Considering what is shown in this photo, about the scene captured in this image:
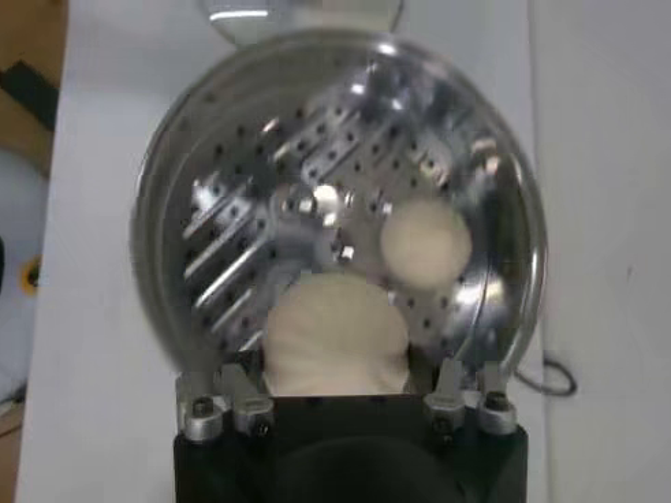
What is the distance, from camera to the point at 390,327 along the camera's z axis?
241 mm

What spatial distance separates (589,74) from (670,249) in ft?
0.886

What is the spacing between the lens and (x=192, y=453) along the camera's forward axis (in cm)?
13.9

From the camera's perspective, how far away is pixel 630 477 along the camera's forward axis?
568 mm

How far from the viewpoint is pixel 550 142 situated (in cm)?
62.3

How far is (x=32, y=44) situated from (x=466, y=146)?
129.8cm

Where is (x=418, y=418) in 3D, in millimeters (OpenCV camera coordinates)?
(29, 59, 159)

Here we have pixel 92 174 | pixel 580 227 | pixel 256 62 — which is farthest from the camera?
pixel 580 227

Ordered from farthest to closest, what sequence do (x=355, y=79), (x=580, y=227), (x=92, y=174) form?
(x=580, y=227), (x=92, y=174), (x=355, y=79)

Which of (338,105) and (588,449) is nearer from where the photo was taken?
(338,105)

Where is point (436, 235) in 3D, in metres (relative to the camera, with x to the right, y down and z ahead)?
(0.080, -0.012, 0.360)

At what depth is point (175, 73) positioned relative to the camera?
20.83 inches

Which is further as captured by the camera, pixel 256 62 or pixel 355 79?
pixel 355 79

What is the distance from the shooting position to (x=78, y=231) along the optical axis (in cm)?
47.8

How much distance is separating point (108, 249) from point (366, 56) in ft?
1.103

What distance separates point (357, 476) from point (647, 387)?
625 millimetres

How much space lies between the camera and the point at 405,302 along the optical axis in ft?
1.282

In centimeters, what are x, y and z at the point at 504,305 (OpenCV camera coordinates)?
(13.2, 4.2, 35.3)

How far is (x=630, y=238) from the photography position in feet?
2.017

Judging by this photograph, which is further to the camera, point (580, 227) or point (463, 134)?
point (580, 227)

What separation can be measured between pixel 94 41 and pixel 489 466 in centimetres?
58.5

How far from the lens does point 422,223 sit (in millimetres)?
366

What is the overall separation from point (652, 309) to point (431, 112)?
45.5 centimetres
